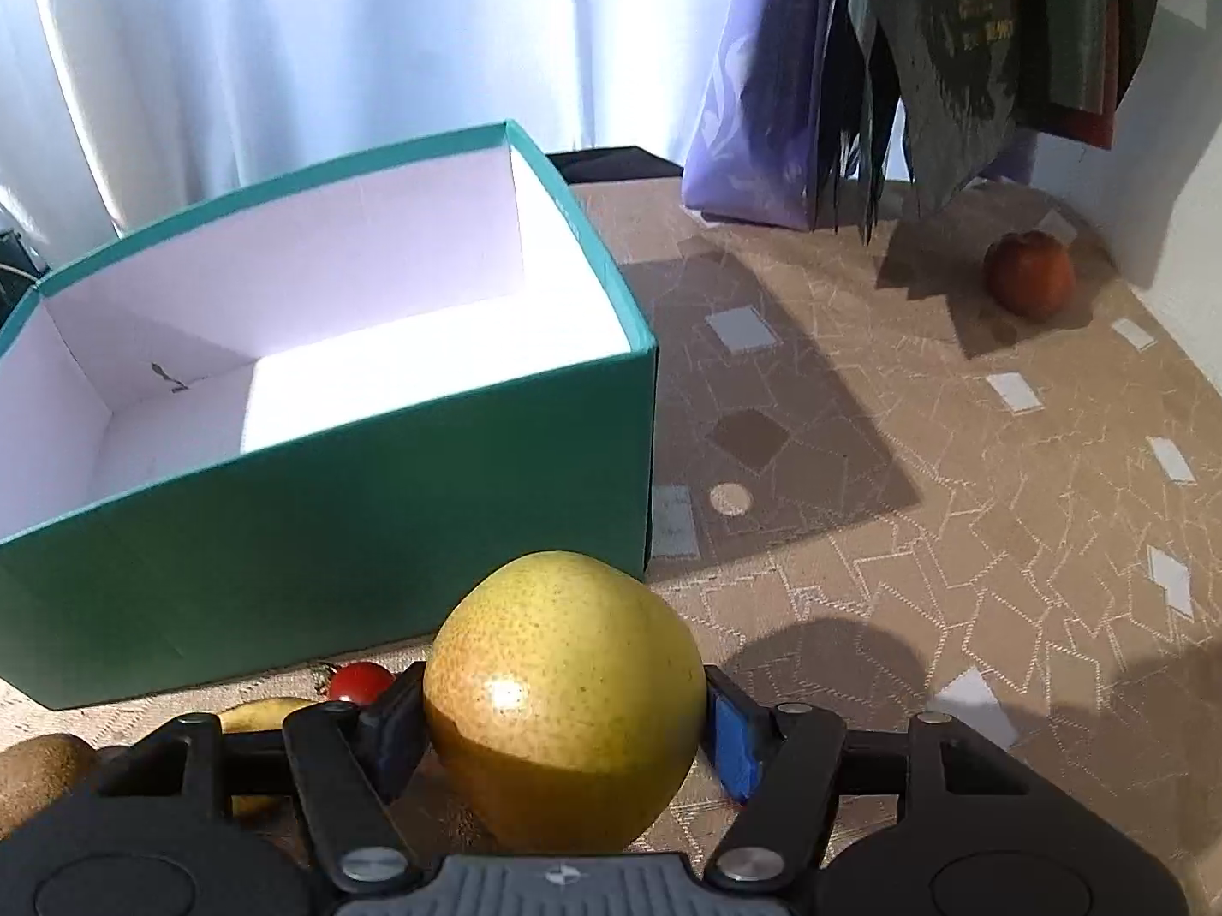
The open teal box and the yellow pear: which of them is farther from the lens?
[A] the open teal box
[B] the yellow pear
A
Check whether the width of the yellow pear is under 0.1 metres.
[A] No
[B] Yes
B
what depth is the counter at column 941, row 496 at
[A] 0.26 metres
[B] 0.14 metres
A
